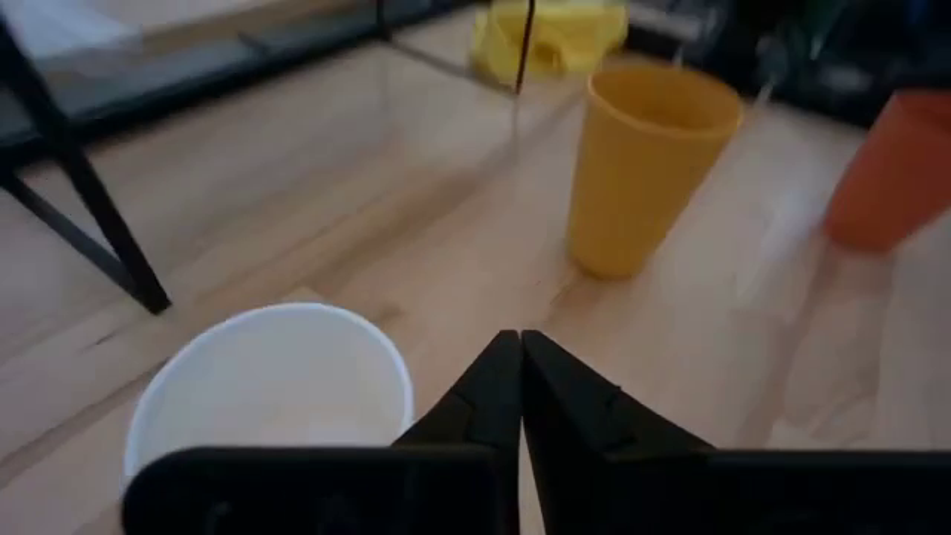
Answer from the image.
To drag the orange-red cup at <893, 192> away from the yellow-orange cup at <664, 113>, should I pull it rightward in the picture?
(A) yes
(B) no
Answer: A
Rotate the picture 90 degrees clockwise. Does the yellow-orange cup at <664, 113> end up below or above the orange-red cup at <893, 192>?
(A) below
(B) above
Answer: B
